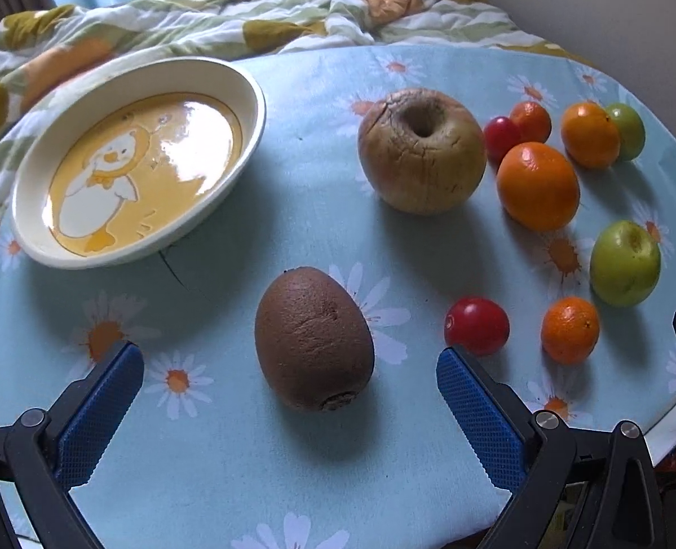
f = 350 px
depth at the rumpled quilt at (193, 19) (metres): 0.61
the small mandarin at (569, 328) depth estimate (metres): 0.15
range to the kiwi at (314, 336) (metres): 0.13
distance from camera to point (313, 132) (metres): 0.23
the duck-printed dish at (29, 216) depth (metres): 0.17
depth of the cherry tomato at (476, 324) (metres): 0.15
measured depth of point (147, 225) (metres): 0.19
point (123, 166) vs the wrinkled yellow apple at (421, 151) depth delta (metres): 0.05
